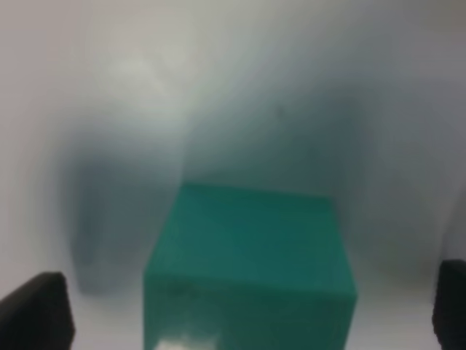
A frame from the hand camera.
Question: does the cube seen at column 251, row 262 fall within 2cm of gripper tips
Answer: No.

